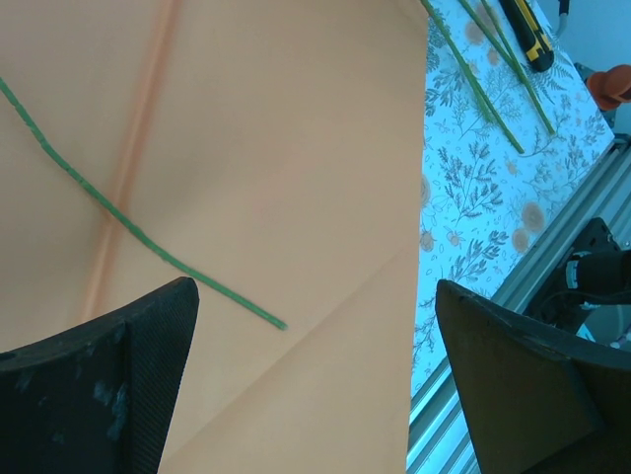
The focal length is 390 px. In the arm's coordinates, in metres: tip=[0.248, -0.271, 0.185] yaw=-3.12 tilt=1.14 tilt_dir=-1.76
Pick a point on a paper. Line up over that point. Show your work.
Paper: pixel (296, 148)
Where the gripper would land: (226, 307)
Gap right in the image ≈ 0.054 m
Gap up in the image ≈ 0.144 m
Image right, in the arm's axes = (cos(yaw), sin(yaw)) = (cos(-3.12), sin(-3.12)) = (-1.000, -0.022)
Image up, in the arm's axes = (-sin(yaw), cos(yaw)) = (0.022, -1.000)
Move = gap right × image right + gap up × image up = 0.054 × (-1.000, -0.022) + 0.144 × (0.022, -1.000) = (-0.051, -0.145) m
Goal = tip + move = (0.248, -0.271) + (-0.051, -0.145) = (0.197, -0.416) m
Distance to move = √((-0.051)² + (-0.145)²) = 0.154 m
Already lined up (within 0.02 m)? 0.154 ≥ 0.02, so no
